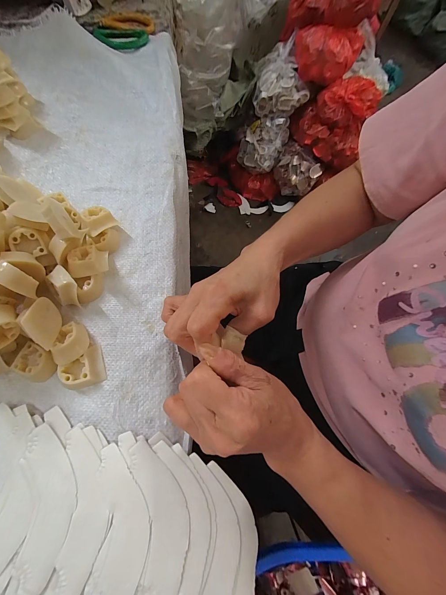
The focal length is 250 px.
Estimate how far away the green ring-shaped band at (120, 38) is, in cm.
43.1
